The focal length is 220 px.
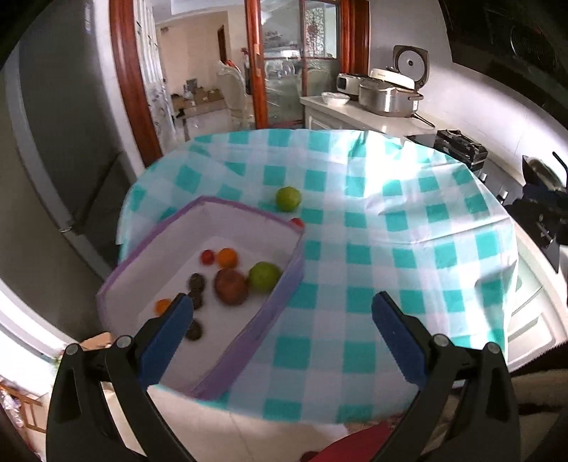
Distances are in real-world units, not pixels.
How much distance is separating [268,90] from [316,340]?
4.725ft

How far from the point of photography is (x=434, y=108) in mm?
892

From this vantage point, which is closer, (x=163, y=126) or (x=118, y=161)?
(x=118, y=161)

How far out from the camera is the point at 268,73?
1.124 meters

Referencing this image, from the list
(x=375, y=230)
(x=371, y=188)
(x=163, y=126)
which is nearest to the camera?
(x=375, y=230)

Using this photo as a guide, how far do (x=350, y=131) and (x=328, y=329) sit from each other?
1.683ft

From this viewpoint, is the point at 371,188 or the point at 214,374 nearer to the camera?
the point at 214,374

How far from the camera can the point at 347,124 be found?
924 mm

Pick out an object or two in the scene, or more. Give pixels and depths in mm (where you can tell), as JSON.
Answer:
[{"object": "green apple", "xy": [288, 199], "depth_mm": 533}, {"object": "brown-red fruit", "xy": [231, 286], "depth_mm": 355}, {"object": "small red tomato", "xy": [296, 222]}, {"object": "purple bin", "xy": [284, 284], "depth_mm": 311}]

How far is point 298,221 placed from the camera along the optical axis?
50.3cm

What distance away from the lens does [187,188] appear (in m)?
0.460

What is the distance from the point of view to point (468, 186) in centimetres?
40.7

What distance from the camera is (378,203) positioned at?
555 millimetres

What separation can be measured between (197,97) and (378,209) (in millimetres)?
5683

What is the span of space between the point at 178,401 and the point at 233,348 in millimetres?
188

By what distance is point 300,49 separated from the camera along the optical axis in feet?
3.491

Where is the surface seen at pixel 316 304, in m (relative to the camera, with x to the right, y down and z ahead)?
(0.061, 0.127, 0.381)

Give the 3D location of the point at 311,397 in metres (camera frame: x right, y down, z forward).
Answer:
(0.044, 0.249, 0.265)
